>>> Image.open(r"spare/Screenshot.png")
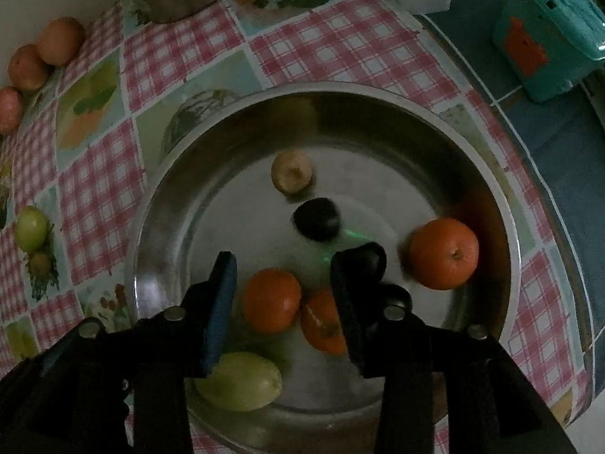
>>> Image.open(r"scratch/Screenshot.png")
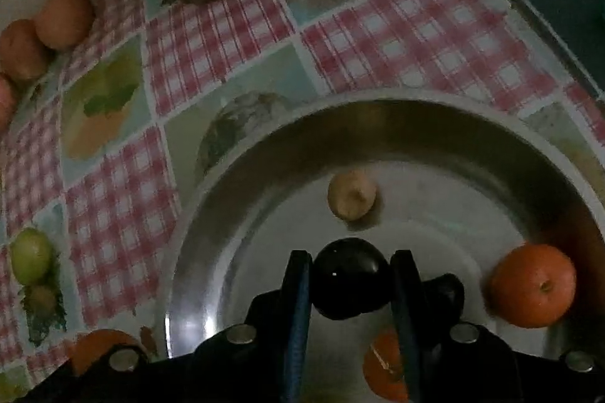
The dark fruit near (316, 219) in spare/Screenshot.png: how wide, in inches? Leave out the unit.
1.0

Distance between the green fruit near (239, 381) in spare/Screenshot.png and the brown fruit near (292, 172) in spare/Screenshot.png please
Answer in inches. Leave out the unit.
4.8

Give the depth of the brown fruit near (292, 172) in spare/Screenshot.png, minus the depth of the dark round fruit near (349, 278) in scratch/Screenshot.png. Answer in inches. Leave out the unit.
2.0

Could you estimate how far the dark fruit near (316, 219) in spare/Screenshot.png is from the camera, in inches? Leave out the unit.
6.1

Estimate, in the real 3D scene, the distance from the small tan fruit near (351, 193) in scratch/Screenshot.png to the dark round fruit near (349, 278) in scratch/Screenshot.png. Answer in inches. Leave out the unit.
3.1

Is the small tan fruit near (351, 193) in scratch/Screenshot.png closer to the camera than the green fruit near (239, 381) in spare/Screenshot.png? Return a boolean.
false

